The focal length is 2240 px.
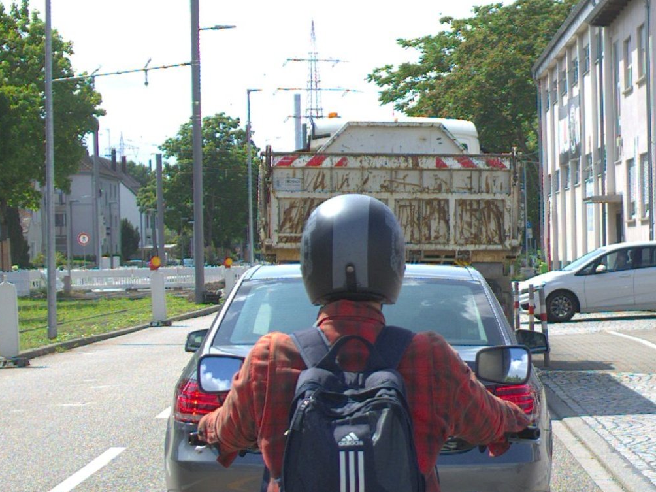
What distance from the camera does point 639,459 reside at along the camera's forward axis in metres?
16.1

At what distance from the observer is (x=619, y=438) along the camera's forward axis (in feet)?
58.5

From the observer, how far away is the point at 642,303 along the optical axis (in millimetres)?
46022

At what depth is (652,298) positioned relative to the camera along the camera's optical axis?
46.0m

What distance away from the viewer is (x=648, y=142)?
55210mm

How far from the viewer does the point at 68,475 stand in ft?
50.0

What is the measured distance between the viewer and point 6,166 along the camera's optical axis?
7560 centimetres

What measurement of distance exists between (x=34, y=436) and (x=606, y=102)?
49.5 meters

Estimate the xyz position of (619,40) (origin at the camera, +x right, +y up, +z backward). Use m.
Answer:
(8.29, 5.83, -63.59)

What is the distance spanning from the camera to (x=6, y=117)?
7468cm

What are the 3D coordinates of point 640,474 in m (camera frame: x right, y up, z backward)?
(2.12, -1.54, -15.11)

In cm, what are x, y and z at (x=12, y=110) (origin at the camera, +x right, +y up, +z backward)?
(-1040, 446, -7468)

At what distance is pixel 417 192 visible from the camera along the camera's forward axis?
21557 mm

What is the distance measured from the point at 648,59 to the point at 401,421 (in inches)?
2036
